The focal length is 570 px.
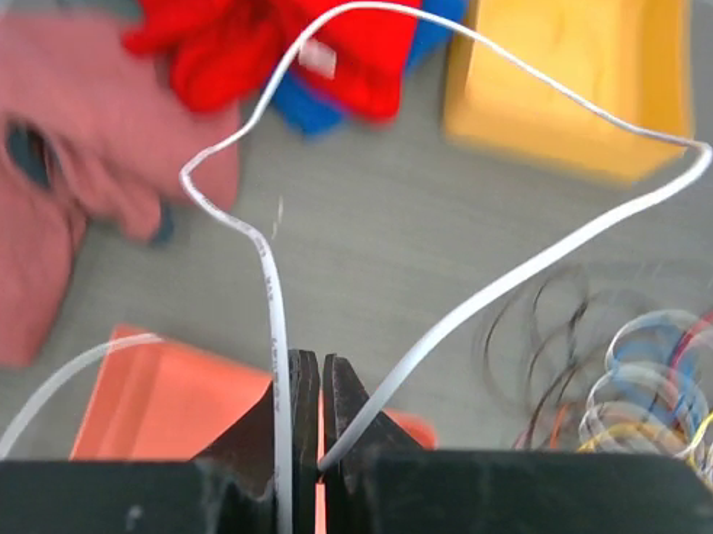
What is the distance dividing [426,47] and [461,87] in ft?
0.145

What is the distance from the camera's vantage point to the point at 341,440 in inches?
3.35

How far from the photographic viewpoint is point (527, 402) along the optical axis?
1.370 feet

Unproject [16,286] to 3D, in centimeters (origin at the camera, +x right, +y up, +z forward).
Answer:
(-20.0, -1.1, 32.4)

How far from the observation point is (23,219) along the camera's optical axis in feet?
1.095

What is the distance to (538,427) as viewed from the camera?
413mm

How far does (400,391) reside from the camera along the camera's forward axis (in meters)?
0.399

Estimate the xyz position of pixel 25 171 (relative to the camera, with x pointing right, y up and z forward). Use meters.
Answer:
(-0.184, 0.053, 0.311)

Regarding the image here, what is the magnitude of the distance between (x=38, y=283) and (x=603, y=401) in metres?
0.399

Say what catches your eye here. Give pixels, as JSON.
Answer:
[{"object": "white cable", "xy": [279, 330]}]

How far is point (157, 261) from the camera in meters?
0.387

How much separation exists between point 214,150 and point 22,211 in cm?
12.3

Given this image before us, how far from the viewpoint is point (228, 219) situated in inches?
15.63

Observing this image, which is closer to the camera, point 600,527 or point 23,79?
point 600,527

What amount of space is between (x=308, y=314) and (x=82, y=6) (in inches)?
11.34

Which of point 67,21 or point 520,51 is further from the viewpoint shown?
point 520,51

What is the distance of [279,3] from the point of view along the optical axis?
0.363 m

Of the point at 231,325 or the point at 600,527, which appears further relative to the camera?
the point at 231,325
